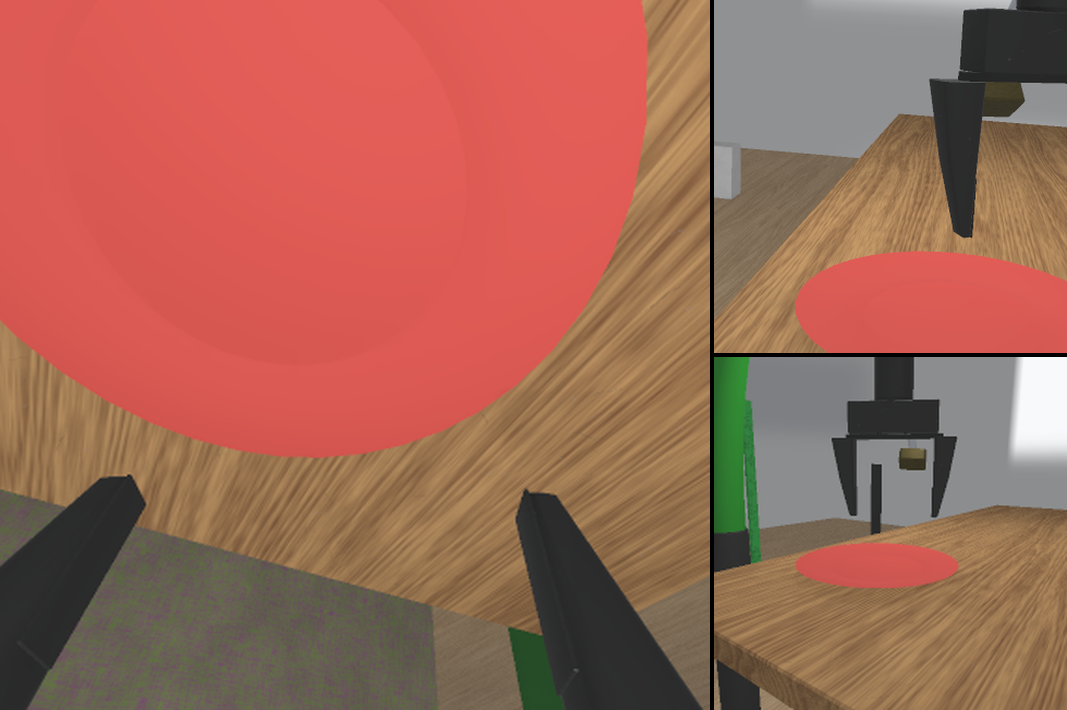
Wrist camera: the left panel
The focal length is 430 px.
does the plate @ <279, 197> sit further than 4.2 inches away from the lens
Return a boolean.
True
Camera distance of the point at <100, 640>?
18.0 inches
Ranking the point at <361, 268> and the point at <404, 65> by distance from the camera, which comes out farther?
The point at <361, 268>
